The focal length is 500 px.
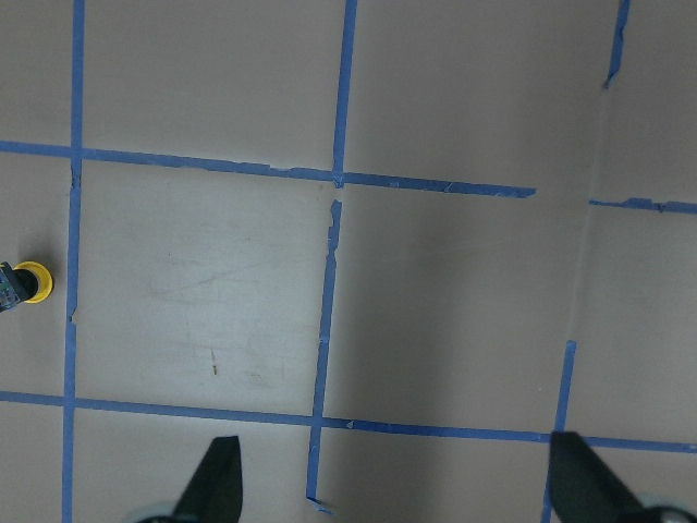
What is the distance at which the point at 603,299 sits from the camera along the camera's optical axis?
49.1 cm

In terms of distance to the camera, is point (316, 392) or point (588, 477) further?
point (316, 392)

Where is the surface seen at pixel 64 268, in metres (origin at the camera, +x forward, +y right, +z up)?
(0.476, -0.271, -0.005)

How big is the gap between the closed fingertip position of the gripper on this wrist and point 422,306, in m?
0.332

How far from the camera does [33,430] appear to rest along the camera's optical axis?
1.628 feet

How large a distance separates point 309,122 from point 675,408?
18.07 inches

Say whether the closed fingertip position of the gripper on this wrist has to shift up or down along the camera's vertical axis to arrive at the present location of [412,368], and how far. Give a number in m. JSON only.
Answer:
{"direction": "down", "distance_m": 0.046}

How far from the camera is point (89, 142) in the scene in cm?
46.1

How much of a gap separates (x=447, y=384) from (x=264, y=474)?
0.204m

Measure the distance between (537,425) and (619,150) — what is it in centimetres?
27.7

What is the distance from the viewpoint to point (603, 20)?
0.456m

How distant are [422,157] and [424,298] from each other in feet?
0.436

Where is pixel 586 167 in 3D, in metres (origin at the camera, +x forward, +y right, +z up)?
(0.473, 0.220, 0.090)

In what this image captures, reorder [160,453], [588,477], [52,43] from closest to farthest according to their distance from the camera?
[588,477] < [52,43] < [160,453]

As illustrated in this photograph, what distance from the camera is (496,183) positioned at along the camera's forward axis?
1.554 ft

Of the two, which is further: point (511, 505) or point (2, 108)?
point (511, 505)

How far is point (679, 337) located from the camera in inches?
19.58

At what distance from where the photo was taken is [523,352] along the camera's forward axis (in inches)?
19.52

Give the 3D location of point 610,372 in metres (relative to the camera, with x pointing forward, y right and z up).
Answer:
(0.500, 0.257, -0.108)

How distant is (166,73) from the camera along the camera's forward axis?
0.455 m

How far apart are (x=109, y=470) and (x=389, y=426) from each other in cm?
28.3

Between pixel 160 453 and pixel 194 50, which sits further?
pixel 160 453

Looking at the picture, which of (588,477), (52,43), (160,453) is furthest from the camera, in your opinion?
(160,453)

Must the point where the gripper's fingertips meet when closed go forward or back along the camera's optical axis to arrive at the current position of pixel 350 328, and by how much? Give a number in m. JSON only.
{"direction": "forward", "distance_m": 0.329}

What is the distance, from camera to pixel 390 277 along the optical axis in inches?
19.02

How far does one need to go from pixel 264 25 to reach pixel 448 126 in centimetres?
18.9

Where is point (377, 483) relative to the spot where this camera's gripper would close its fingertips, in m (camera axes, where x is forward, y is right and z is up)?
(0.350, 0.014, -0.165)
